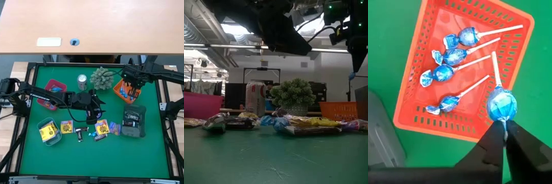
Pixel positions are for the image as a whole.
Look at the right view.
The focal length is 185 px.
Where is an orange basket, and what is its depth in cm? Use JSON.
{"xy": [412, 101], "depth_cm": 22.4}
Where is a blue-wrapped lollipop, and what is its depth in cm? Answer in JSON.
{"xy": [502, 105], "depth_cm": 10.9}
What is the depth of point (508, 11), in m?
0.191
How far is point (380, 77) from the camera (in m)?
0.222
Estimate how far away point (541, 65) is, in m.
0.278
